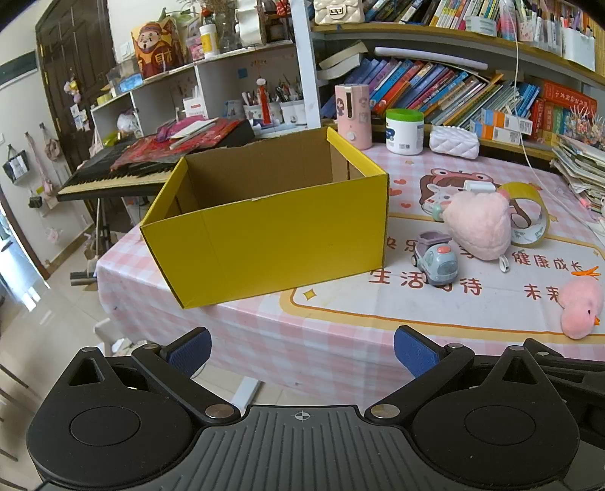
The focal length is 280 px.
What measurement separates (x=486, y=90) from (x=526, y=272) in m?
0.570

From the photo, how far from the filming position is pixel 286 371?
344 mm

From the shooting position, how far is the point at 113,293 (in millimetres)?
445

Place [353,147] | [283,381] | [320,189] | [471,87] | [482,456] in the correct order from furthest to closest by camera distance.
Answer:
[471,87] > [283,381] > [353,147] > [320,189] > [482,456]

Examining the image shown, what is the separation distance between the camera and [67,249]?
187.1 cm

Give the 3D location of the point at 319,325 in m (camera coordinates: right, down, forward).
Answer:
(0.015, 0.063, 0.271)

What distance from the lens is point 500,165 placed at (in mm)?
536

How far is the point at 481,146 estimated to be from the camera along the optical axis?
602 mm

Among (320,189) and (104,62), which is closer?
(320,189)

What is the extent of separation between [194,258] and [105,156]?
1109mm

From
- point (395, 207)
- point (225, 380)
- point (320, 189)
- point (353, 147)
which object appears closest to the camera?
point (320, 189)

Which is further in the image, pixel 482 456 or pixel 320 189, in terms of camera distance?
pixel 320 189

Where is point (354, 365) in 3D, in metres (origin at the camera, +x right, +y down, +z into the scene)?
(0.052, 0.109, 0.276)

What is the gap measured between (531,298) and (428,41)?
709 millimetres

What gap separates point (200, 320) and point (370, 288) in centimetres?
21.8

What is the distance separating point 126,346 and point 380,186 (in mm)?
1333

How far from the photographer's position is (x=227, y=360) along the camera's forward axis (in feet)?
1.331

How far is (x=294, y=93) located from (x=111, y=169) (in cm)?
70.3

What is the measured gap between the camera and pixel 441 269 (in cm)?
27.0

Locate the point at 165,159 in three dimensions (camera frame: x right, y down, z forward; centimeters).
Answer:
(-35.9, -26.3, 63.6)

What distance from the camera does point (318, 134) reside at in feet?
1.333

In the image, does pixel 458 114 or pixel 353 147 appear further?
pixel 458 114

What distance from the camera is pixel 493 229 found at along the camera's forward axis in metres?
0.265
